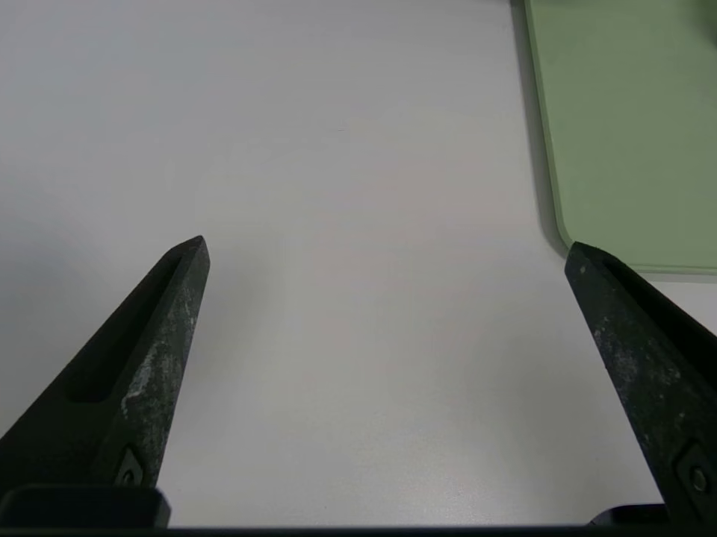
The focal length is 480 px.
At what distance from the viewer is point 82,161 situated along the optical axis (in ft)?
0.93

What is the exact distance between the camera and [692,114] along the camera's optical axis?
381 mm

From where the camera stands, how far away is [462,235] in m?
0.31

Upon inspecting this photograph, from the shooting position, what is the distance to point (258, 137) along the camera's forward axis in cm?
31.0

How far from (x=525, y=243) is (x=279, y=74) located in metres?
0.20

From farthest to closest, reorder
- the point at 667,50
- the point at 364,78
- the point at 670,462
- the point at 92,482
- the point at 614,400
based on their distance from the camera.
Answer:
the point at 667,50 → the point at 364,78 → the point at 614,400 → the point at 670,462 → the point at 92,482

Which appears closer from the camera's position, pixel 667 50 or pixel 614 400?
pixel 614 400

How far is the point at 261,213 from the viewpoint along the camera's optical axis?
0.29 m

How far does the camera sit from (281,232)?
29.3 cm

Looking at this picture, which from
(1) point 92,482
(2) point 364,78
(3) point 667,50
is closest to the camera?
(1) point 92,482

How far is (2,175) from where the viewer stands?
274 mm

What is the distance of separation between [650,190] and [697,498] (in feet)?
1.07

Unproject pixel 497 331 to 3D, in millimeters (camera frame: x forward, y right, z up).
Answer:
(298, 86, -39)

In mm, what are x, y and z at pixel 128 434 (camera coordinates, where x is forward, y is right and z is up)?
(75, -37, -26)

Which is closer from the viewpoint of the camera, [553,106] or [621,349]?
[621,349]

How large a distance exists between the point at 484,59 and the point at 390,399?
0.851 ft

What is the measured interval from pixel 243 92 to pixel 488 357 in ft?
0.76

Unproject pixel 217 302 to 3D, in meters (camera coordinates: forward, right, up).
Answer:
(0.274, -0.080, -0.019)

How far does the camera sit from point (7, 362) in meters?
0.24

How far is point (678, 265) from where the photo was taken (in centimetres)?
33.3

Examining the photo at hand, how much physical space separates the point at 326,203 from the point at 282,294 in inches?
2.57

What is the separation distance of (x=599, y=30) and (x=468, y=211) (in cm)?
20.9

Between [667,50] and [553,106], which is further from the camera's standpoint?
[667,50]
